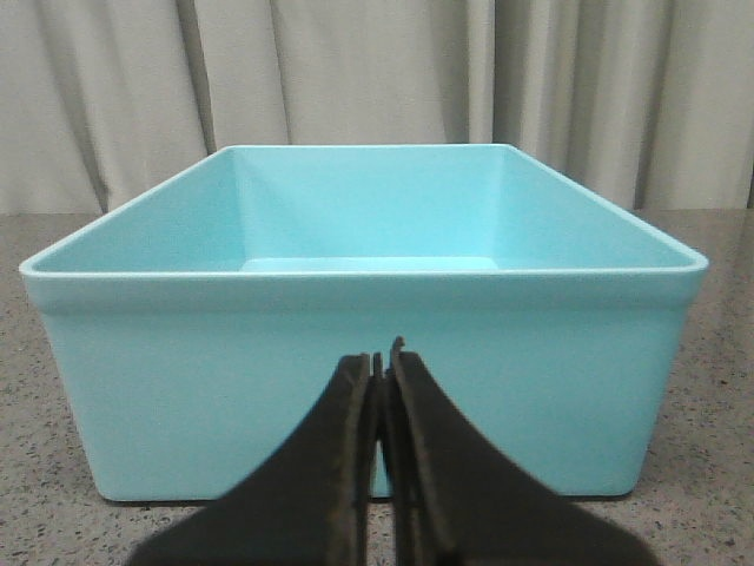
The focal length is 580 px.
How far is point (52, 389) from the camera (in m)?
0.315
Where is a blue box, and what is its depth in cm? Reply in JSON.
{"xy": [203, 309], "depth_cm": 19.6}
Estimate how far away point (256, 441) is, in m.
0.219
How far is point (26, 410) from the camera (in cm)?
29.6
